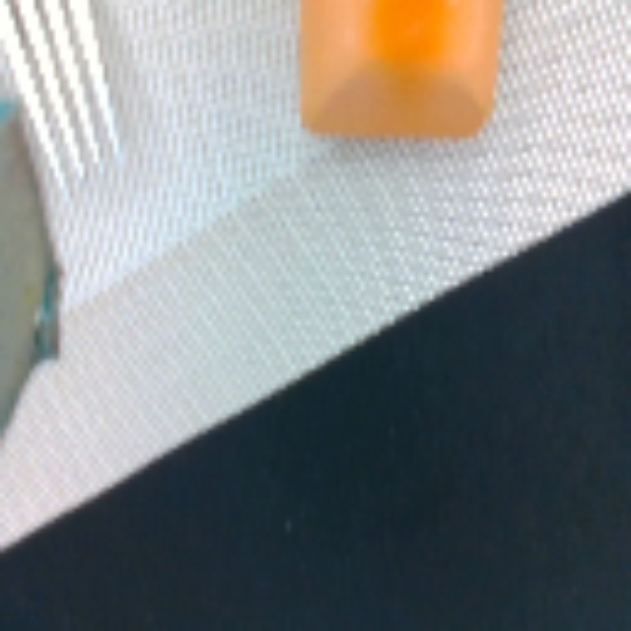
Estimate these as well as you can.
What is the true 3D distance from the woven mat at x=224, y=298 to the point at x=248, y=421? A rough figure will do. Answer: 3 centimetres
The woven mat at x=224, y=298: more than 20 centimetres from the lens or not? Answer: no
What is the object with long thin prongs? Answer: a fork
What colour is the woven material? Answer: white or light grey
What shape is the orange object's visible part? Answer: rectangular with rounded corners
